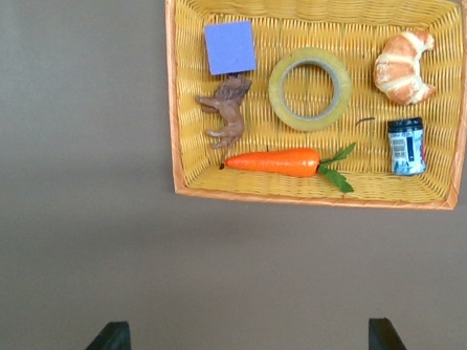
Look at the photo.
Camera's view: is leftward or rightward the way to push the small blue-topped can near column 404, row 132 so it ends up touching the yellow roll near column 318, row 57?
leftward
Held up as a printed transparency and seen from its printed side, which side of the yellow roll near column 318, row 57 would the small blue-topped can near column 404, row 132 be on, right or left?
right
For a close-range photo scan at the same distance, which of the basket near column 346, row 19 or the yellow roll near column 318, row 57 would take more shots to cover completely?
the basket
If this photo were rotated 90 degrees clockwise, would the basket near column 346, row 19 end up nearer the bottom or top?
bottom
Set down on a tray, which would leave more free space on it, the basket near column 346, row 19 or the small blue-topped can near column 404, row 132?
the small blue-topped can
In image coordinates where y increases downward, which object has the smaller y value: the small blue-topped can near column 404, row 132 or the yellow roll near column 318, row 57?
the yellow roll
